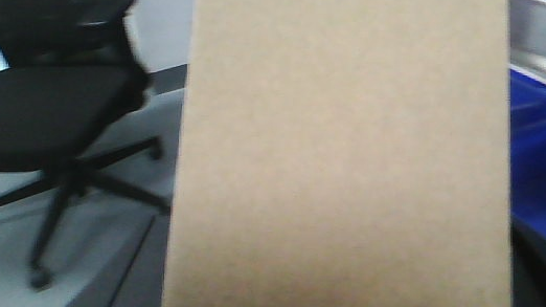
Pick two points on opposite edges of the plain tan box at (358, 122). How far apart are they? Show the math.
Actual size ≈ 5.0 cm
Opposite edges: (182, 122), (508, 122)
Apparent size = 508 − 182 = 326 px
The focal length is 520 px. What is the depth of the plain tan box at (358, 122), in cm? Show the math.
Distance from the camera = focal length × actual size / apparent size = 520 × 5.0 / 326 = 8.0 cm
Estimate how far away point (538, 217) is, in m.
1.141
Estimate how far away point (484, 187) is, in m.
0.079
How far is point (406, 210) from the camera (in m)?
0.078
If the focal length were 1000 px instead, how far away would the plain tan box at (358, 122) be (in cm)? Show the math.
Distance from the camera = focal length × actual size / apparent size = 1000 × 5.0 / 326 = 15.3 cm
